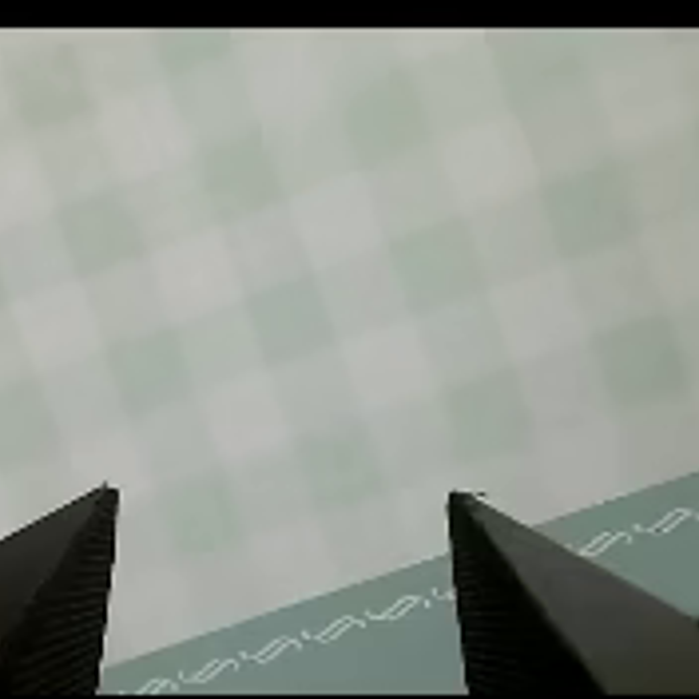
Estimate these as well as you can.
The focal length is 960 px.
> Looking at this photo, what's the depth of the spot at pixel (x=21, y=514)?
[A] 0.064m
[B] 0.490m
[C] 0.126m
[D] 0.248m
[B] 0.490m
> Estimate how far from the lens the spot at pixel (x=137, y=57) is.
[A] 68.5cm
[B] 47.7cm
[B] 47.7cm
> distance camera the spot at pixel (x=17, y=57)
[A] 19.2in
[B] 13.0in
[A] 19.2in
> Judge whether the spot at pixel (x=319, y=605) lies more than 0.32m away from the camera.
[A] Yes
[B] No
[A] Yes
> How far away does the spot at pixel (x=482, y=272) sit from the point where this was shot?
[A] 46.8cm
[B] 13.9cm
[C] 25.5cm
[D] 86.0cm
[A] 46.8cm
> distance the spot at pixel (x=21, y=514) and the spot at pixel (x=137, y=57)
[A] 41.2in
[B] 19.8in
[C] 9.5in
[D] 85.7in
[C] 9.5in
